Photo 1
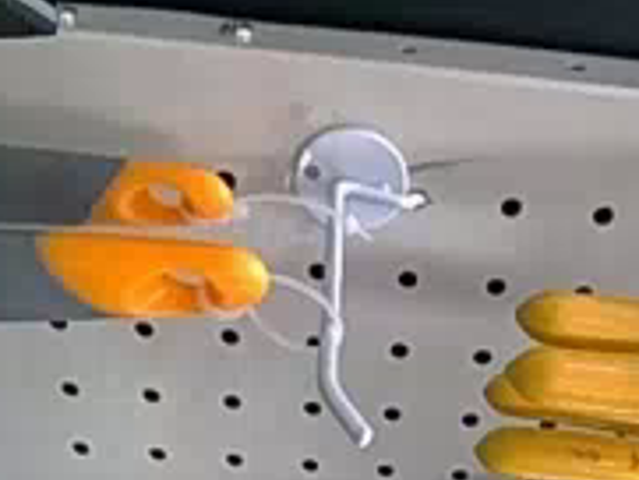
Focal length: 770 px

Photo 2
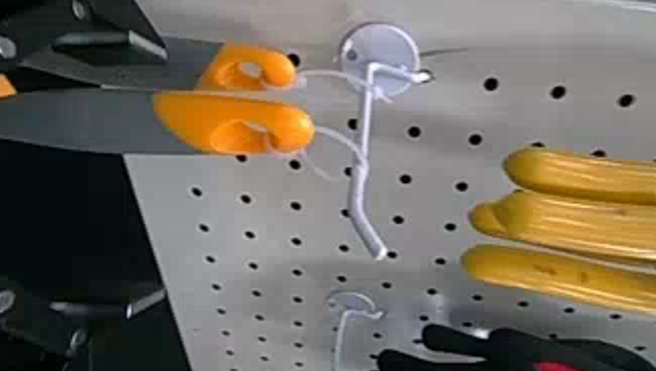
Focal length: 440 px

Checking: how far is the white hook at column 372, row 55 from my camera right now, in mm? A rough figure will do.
Approximately 183mm.
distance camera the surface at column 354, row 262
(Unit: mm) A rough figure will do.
Approximately 272mm.
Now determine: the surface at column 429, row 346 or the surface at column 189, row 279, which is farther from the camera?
The surface at column 189, row 279.
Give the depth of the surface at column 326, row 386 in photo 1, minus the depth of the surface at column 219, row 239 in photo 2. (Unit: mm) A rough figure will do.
-125mm.
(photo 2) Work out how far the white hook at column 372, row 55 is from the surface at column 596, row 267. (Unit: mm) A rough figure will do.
Approximately 116mm.
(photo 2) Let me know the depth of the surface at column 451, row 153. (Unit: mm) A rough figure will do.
Approximately 211mm.
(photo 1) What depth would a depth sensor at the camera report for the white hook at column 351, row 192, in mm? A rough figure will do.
Approximately 227mm.
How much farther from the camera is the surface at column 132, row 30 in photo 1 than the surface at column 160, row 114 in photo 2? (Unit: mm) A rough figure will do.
106mm.
